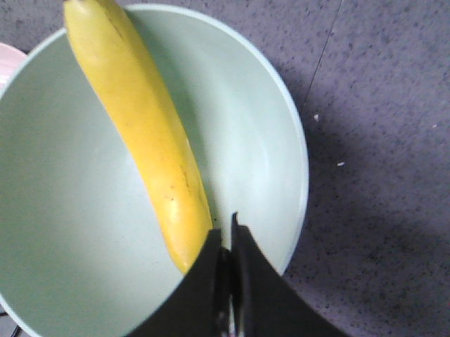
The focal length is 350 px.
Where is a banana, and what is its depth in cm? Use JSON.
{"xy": [114, 60], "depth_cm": 19.3}
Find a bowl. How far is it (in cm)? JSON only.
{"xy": [86, 266], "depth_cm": 23.9}
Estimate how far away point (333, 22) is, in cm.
28.4
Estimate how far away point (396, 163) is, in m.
0.258
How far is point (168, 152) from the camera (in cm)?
22.6
